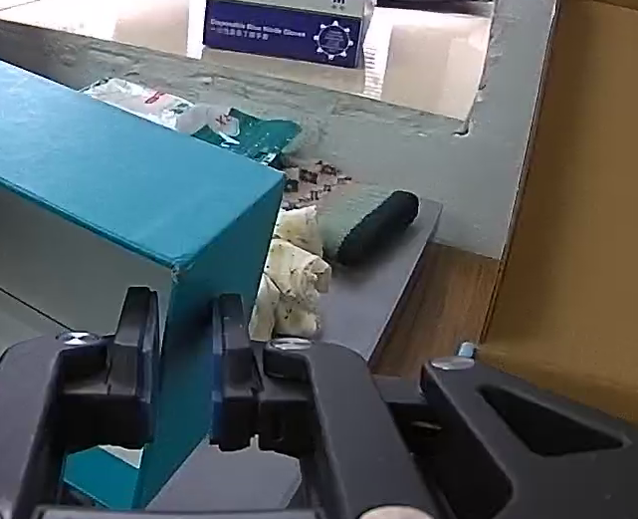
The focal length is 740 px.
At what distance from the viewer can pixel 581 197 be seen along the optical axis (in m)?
0.361

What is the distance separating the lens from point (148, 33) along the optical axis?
59.2cm

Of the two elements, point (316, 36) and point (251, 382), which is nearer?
point (251, 382)

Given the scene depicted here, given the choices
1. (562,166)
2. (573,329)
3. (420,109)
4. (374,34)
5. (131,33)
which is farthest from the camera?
(374,34)

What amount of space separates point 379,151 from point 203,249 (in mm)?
402

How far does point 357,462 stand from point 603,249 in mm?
308

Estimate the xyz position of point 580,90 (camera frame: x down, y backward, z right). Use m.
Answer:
(-0.088, -0.389, 0.148)

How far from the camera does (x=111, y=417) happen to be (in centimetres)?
9.4

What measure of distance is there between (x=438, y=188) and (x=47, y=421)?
0.462m

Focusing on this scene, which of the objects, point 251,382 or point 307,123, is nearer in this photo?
point 251,382

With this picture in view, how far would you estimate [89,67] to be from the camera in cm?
57.5

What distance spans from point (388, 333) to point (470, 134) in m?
0.174

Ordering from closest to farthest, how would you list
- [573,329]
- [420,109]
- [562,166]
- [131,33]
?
[573,329] → [562,166] → [420,109] → [131,33]

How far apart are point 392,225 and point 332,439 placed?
367 mm

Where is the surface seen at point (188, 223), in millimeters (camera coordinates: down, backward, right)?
(-7, -139, -25)

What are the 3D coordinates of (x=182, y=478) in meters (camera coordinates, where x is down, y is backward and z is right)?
(0.085, -0.274, -0.049)

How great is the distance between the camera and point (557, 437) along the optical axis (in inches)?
3.18

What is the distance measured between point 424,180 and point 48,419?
46.1 cm

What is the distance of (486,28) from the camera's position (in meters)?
0.775

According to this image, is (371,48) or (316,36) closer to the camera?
(316,36)

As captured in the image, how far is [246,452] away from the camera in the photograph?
291mm

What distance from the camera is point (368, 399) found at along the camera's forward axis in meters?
0.088

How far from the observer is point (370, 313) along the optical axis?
15.06 inches
